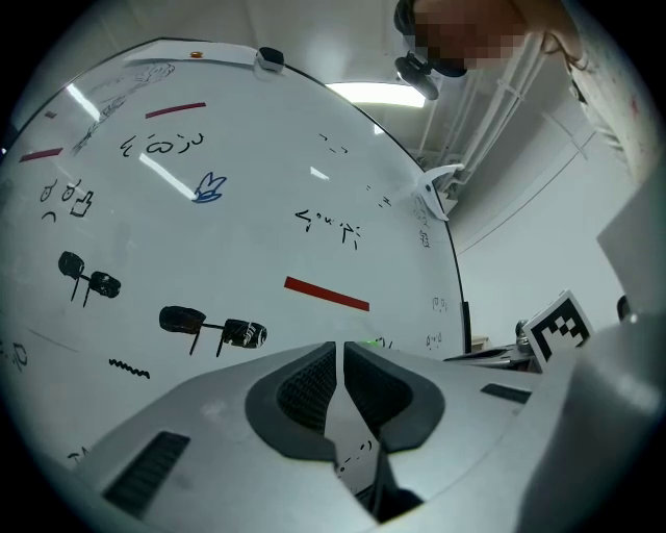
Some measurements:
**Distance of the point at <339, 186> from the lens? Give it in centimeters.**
About 21.1 cm

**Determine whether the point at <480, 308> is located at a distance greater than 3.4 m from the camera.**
No

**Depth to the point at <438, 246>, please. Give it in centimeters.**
About 40.5 cm

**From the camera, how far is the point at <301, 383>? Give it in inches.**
About 2.7 in

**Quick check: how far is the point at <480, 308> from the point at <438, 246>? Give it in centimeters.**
About 250.8 cm

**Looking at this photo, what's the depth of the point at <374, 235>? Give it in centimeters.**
About 22.6 cm

